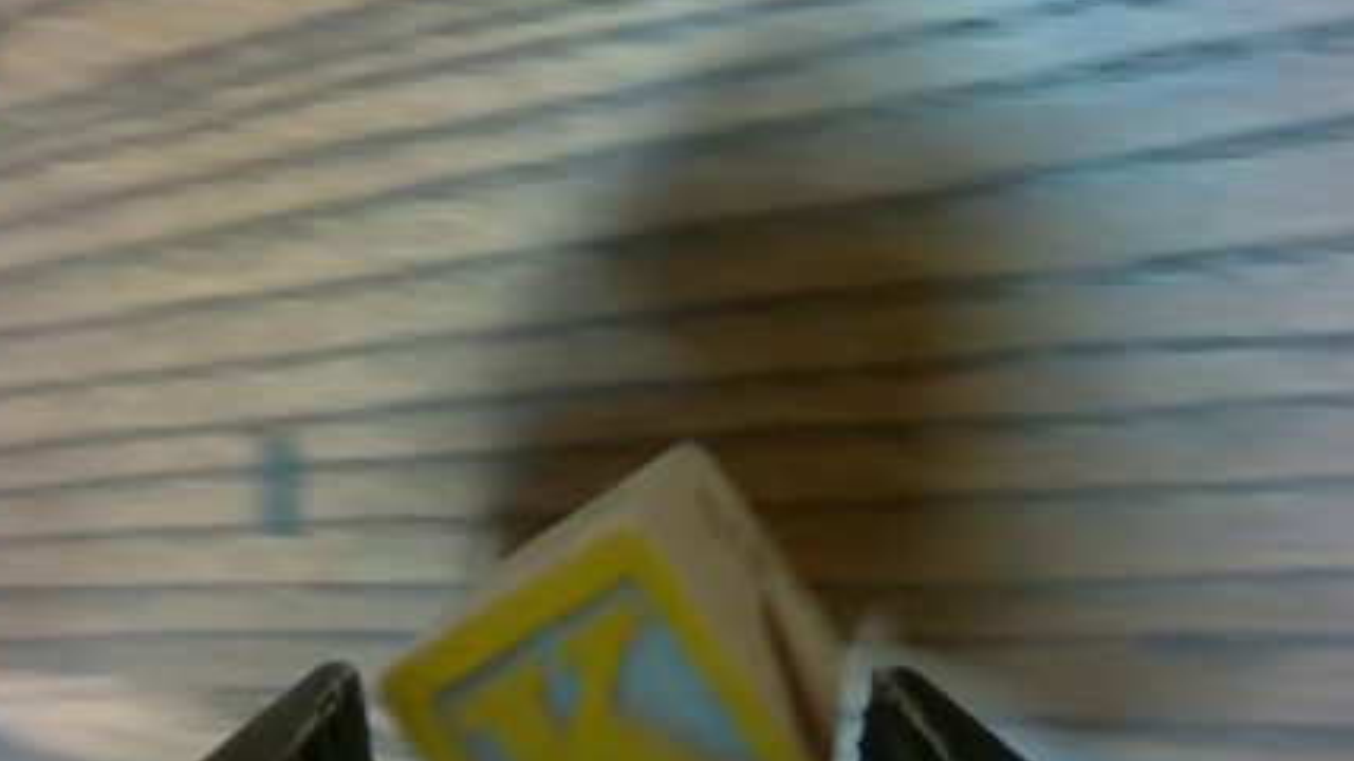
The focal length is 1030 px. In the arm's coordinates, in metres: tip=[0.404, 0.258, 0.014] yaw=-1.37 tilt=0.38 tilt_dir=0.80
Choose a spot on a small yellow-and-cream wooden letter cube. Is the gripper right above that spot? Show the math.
Small yellow-and-cream wooden letter cube: at (613, 699)
Spot straight below the gripper: (607, 722)
Gap right in the image: about 0.002 m
Gap up in the image: about 0.006 m
Image right, in the arm's axes = (cos(yaw), sin(yaw)) = (cos(-1.37), sin(-1.37)) = (0.199, -0.980)
Image up, in the arm's axes = (-sin(yaw), cos(yaw)) = (0.980, 0.199)
Move = gap right * image right + gap up * image up = 0.002 * (0.199, -0.980) + 0.006 * (0.980, 0.199) = (0.006, -0.001) m
Target = tip + move = (0.404, 0.258) + (0.006, -0.001) = (0.410, 0.257) m
Length of the move = sqrt(0.006^2 + (-0.001)^2) = 0.006 m
Lined up (within 0.02 m)? 0.006 < 0.02, so yes
